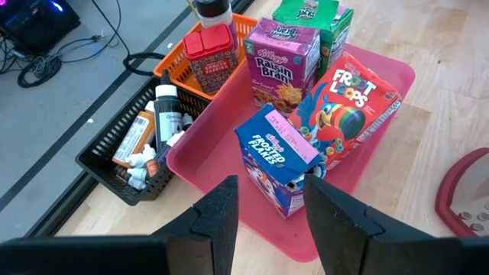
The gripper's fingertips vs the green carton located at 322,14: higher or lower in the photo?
Lower.
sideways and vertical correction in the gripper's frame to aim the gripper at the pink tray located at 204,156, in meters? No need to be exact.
Left: 0.07 m; down: 0.08 m.
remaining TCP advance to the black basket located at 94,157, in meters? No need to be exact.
Roughly 0.19 m.
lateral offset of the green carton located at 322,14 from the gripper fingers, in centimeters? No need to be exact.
Right: 7 cm.
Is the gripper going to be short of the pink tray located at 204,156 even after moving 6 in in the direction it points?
Yep.
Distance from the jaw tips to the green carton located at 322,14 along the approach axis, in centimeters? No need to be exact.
Roughly 19 cm.
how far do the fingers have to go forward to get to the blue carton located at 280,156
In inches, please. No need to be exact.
Roughly 3 in.
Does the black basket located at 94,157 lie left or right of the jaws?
Left.
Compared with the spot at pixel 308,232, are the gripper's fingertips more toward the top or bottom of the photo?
Top.
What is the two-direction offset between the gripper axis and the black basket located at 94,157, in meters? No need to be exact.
Left: 0.21 m; down: 0.07 m.
